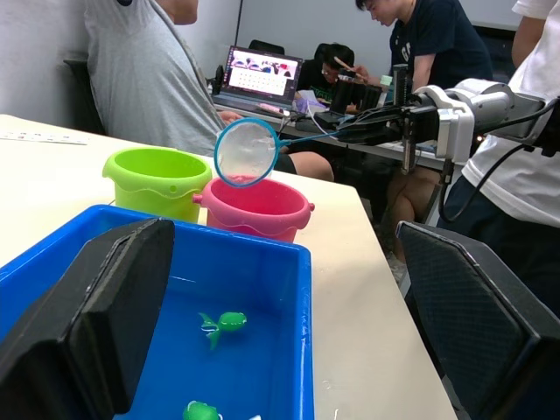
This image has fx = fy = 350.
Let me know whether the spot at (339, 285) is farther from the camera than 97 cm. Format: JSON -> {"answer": false}
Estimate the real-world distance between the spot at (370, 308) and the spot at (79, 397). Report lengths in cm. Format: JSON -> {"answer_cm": 35.6}
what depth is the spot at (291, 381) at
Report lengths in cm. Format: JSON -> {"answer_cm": 18.5}
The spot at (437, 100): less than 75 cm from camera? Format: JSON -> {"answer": true}
